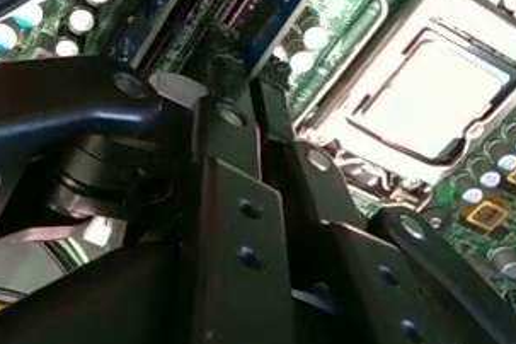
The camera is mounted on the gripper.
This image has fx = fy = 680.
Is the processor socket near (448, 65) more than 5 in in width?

No

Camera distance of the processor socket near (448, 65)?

Around 0.179 m

